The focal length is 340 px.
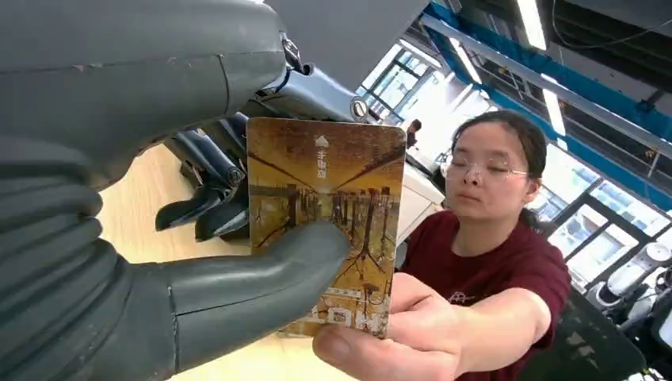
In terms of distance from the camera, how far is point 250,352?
38.0cm
